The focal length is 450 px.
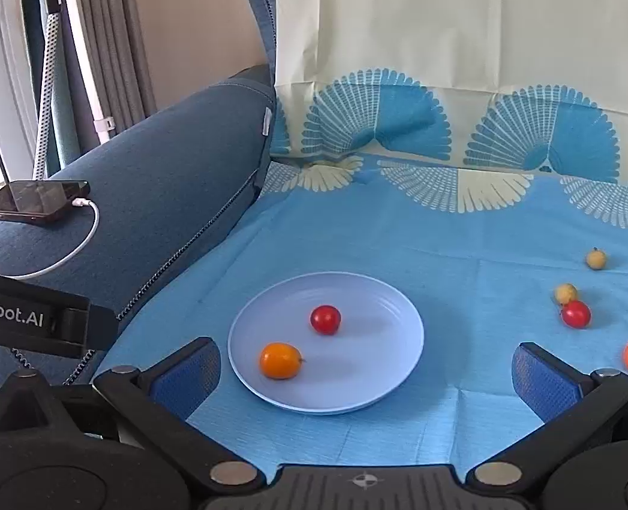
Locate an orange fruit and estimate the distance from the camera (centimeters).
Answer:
(281, 359), 41.5 centimeters

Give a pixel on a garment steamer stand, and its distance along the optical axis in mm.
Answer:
(51, 17), 685 mm

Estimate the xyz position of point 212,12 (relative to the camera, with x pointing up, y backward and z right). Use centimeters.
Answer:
(56.8, -93.9, -25.5)

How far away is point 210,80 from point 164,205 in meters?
0.629

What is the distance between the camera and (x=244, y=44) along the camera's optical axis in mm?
962

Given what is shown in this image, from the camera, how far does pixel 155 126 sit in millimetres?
632

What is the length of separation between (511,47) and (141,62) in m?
0.912

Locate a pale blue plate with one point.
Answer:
[384,316]

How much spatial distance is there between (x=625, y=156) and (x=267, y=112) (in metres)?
0.632

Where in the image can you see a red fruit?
[325,319]

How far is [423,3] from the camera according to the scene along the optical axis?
2.072 feet

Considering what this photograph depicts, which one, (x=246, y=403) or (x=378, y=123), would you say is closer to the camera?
(x=246, y=403)

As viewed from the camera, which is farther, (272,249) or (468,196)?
(468,196)

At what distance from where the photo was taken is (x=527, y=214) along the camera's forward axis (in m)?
0.610

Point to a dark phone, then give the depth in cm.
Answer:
(35, 199), 44.0 cm

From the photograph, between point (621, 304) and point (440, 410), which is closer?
point (440, 410)

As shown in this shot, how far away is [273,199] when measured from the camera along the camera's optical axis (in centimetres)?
72.6

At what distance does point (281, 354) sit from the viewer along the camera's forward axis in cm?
41.8

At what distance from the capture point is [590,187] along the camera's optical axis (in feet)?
2.032

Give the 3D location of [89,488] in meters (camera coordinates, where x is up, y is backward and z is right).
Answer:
(-0.033, -0.052, -0.033)

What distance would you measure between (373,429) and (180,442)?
0.337 metres

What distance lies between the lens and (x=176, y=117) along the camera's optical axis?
66.7 centimetres
